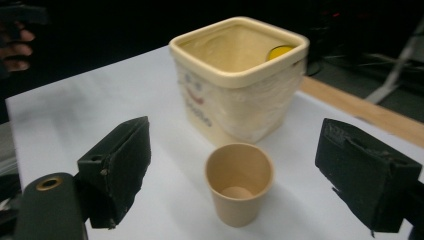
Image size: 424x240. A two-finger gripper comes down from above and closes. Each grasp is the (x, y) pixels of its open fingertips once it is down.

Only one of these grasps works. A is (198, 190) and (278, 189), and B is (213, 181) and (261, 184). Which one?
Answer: A

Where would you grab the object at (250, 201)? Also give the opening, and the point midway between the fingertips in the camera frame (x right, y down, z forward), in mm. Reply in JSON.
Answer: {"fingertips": [[198, 178], [277, 186]], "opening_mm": 90, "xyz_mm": [29, 72, 248]}

